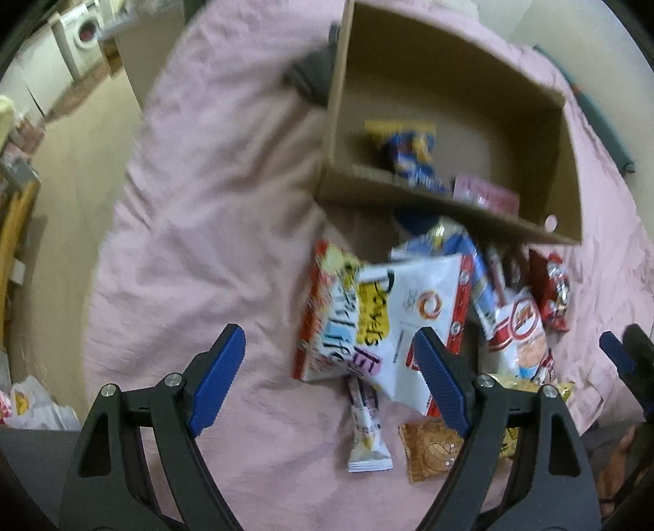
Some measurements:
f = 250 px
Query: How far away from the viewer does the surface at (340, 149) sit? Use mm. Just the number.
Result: 223
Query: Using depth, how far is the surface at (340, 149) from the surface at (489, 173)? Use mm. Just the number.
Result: 183
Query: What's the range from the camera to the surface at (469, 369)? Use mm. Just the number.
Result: 74
